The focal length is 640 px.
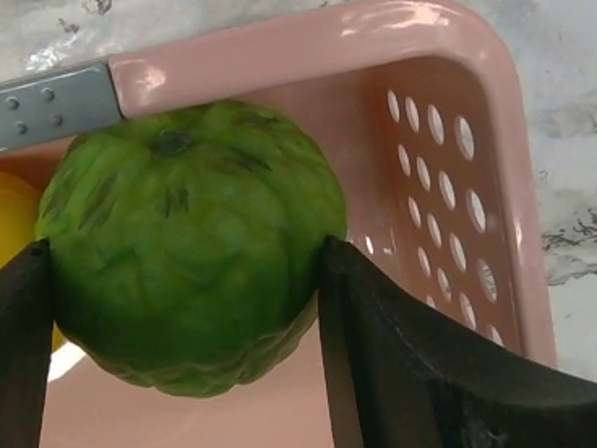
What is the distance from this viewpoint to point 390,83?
16.7 cm

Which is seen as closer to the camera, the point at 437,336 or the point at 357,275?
the point at 437,336

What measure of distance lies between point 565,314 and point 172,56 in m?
0.167

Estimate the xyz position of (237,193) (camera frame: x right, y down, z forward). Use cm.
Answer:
(-1.2, -0.6, 12.7)

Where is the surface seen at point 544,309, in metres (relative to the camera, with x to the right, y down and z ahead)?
(0.044, 0.015, 0.121)

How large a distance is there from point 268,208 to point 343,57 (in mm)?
38

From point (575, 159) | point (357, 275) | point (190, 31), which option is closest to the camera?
point (357, 275)

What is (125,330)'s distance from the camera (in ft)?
0.411

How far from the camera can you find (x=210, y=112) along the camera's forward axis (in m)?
0.139

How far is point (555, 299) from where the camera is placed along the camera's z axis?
215mm

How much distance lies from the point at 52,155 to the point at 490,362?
0.457 ft

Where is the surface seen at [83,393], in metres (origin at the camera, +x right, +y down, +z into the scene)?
(-0.072, 0.057, 0.210)

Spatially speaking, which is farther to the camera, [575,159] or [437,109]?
[575,159]

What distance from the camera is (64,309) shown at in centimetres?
12.5

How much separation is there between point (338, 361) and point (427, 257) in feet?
0.210

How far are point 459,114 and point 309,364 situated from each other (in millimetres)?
117

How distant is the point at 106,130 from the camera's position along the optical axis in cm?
13.2

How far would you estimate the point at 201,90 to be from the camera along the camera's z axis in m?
0.103

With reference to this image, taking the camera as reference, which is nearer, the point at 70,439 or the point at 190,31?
the point at 190,31

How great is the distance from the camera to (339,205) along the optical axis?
14.7cm

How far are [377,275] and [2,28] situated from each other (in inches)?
5.13

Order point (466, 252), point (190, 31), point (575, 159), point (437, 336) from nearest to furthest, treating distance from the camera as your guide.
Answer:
point (437, 336) → point (466, 252) → point (190, 31) → point (575, 159)

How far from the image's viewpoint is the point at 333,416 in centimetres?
12.9
